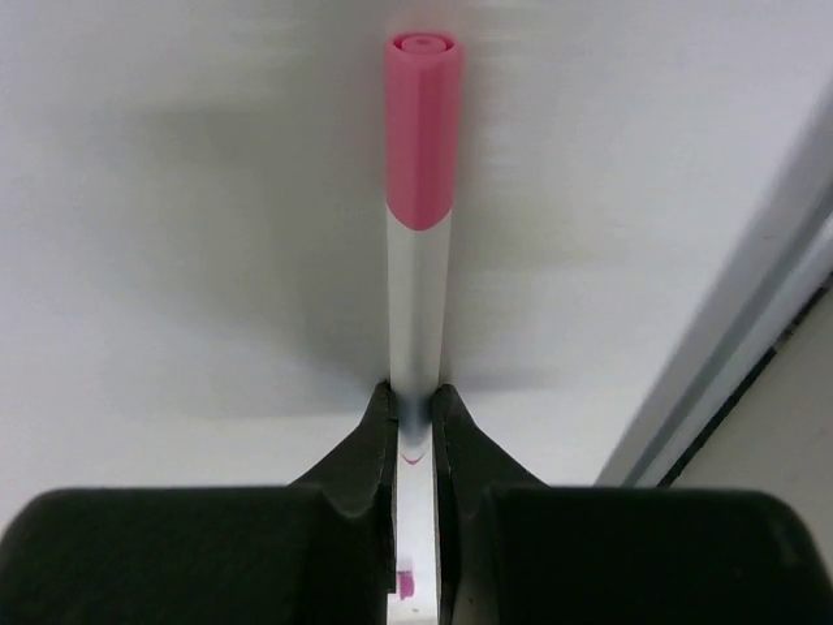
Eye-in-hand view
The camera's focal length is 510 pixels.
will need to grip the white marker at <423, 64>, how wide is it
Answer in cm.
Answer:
approximately 1.2 centimetres
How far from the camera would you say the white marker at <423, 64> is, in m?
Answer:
approximately 0.077 metres
